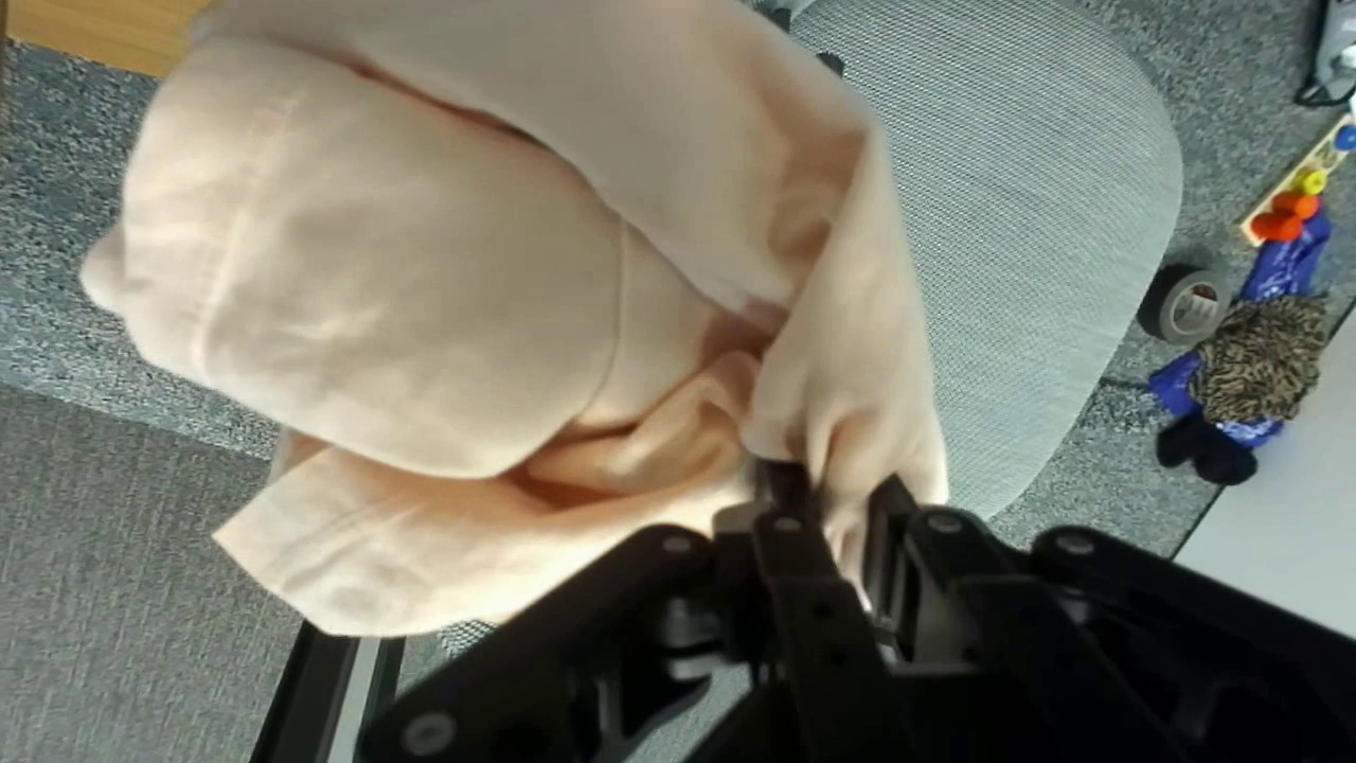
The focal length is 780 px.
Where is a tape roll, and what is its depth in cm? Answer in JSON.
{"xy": [1188, 304], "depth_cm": 135.8}
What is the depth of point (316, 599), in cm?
17.3
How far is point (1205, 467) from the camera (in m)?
1.47
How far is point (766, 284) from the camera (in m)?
0.16
